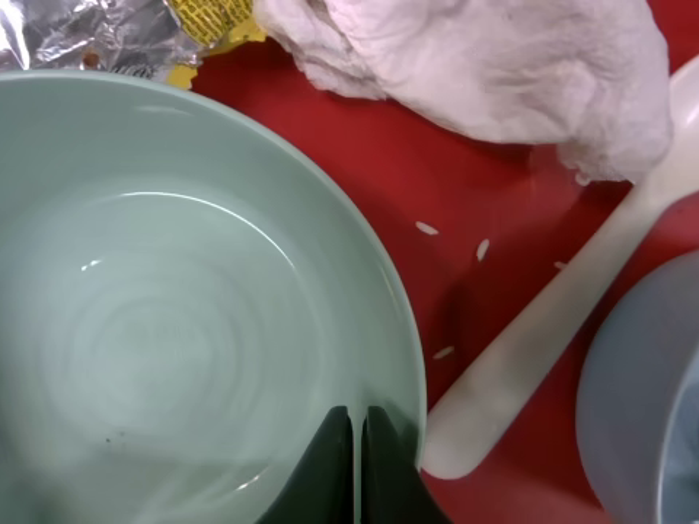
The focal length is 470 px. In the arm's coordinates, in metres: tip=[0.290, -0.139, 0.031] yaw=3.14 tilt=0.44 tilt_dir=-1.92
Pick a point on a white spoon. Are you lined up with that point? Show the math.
White spoon: at (624, 249)
Spot straight below the gripper: (341, 391)
Error right in the image ~ 0.082 m
Error up in the image ~ 0.037 m
Image right, in the arm's axes = (cos(yaw), sin(yaw)) = (cos(3.14), sin(3.14)) = (-1.000, 0.002)
Image up, in the arm's axes = (-sin(yaw), cos(yaw)) = (-0.002, -1.000)
Move = error right * image right + error up * image up = 0.082 * (-1.000, 0.002) + 0.037 * (-0.002, -1.000) = (-0.082, -0.037) m
Target = tip + move = (0.290, -0.139) + (-0.082, -0.037) = (0.208, -0.176) m
Length of the move = sqrt((-0.082)**2 + (-0.037)**2) = 0.090 m
Lined up (within 0.02 m)? 0.090 >= 0.02, so no
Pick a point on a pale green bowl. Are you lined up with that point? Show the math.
Pale green bowl: at (114, 291)
Spot straight below the gripper: (341, 391)
Error right in the image ~ -0.057 m
Error up in the image ~ 0.025 m
Image right, in the arm's axes = (cos(yaw), sin(yaw)) = (cos(3.14), sin(3.14)) = (-1.000, 0.002)
Image up, in the arm's axes = (-sin(yaw), cos(yaw)) = (-0.002, -1.000)
Move = error right * image right + error up * image up = -0.057 * (-1.000, 0.002) + 0.025 * (-0.002, -1.000) = (0.057, -0.025) m
Target = tip + move = (0.290, -0.139) + (0.057, -0.025) = (0.347, -0.164) m
Length of the move = sqrt(0.057**2 + (-0.025)**2) = 0.062 m
Lined up (within 0.02 m)? 0.062 >= 0.02, so no
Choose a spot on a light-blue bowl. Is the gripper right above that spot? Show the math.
Light-blue bowl: at (651, 380)
Spot straight below the gripper: (341, 391)
Error right in the image ~ 0.069 m
Error up in the image ~ 0.007 m
Image right, in the arm's axes = (cos(yaw), sin(yaw)) = (cos(3.14), sin(3.14)) = (-1.000, 0.002)
Image up, in the arm's axes = (-sin(yaw), cos(yaw)) = (-0.002, -1.000)
Move = error right * image right + error up * image up = 0.069 * (-1.000, 0.002) + 0.007 * (-0.002, -1.000) = (-0.069, -0.007) m
Target = tip + move = (0.290, -0.139) + (-0.069, -0.007) = (0.221, -0.146) m
Length of the move = sqrt((-0.069)**2 + (-0.007)**2) = 0.069 m
Lined up (within 0.02 m)? 0.069 >= 0.02, so no
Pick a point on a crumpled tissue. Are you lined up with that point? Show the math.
Crumpled tissue: at (479, 58)
Spot straight below the gripper: (341, 391)
Error right in the image ~ 0.032 m
Error up in the image ~ 0.083 m
Image right, in the arm's axes = (cos(yaw), sin(yaw)) = (cos(3.14), sin(3.14)) = (-1.000, 0.002)
Image up, in the arm's axes = (-sin(yaw), cos(yaw)) = (-0.002, -1.000)
Move = error right * image right + error up * image up = 0.032 * (-1.000, 0.002) + 0.083 * (-0.002, -1.000) = (-0.032, -0.083) m
Target = tip + move = (0.290, -0.139) + (-0.032, -0.083) = (0.258, -0.222) m
Length of the move = sqrt((-0.032)**2 + (-0.083)**2) = 0.089 m
Lined up (within 0.02 m)? 0.089 >= 0.02, so no
